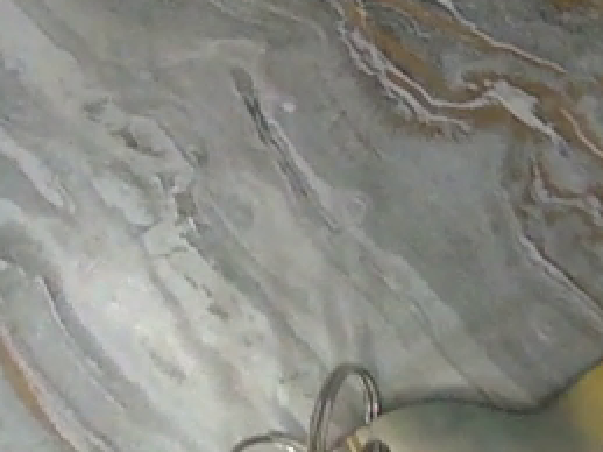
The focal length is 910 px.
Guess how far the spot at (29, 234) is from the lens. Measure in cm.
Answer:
14.2cm
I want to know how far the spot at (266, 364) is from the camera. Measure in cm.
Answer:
13.8cm
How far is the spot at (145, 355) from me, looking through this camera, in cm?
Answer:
14.2cm
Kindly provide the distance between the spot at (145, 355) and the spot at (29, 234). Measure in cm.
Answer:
2.5cm
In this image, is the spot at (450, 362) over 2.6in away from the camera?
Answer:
yep
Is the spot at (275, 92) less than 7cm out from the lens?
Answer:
nope
